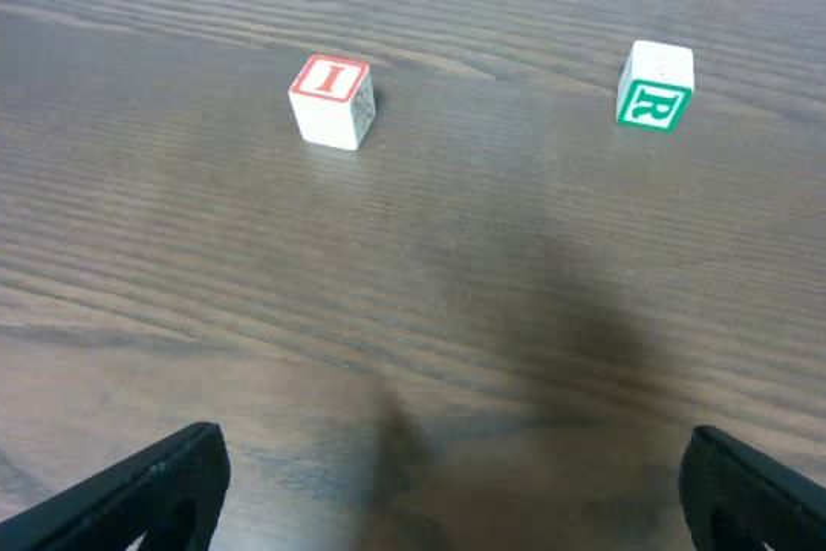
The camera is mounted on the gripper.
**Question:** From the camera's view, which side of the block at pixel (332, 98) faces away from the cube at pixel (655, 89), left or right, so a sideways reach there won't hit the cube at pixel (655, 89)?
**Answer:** left

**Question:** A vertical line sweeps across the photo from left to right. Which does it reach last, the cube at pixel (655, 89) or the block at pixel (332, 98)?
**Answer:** the cube

